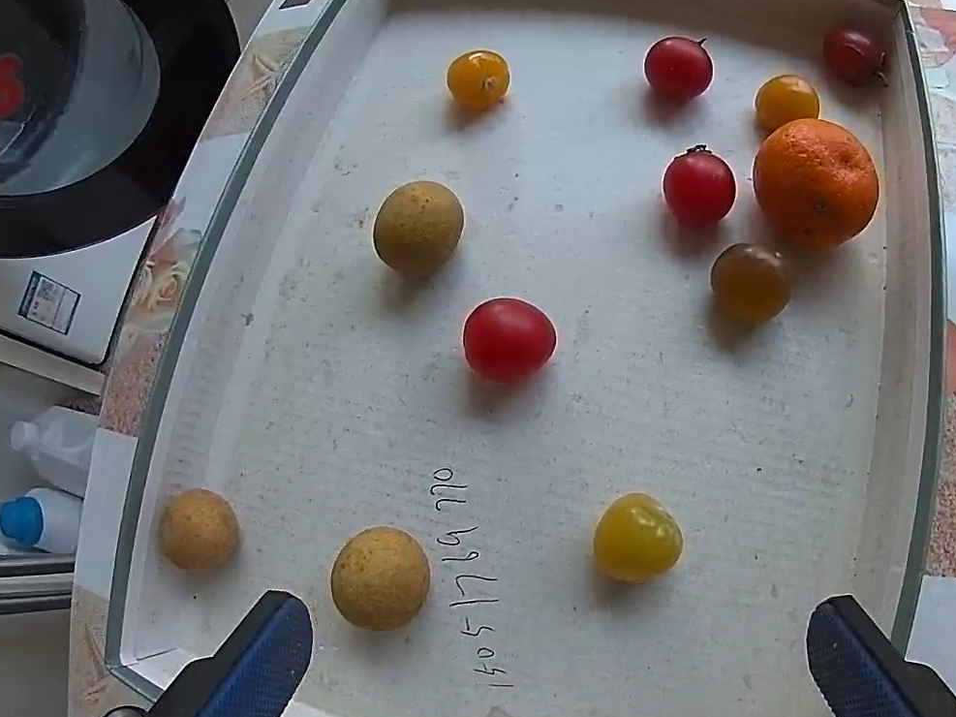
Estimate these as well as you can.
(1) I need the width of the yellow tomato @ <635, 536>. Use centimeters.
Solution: 2.3 cm
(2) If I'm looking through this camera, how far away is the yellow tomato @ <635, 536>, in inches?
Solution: 5.7 in
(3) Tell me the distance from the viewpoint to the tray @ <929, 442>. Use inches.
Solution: 5.2 in
